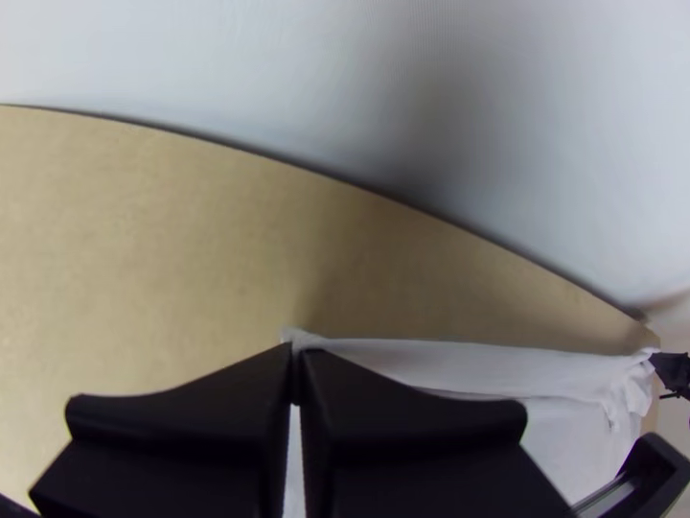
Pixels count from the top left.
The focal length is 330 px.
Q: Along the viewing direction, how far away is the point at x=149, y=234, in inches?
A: Depth: 6.0 in.
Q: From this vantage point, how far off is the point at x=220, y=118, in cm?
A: Around 17.6 cm.
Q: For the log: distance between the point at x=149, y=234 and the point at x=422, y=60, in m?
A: Around 0.163 m, point to point.
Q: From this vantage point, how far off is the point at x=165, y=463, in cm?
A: Roughly 3.4 cm from the viewpoint.
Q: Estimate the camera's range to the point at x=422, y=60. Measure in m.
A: Its depth is about 0.132 m.
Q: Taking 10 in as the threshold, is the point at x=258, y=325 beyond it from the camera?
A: Nope
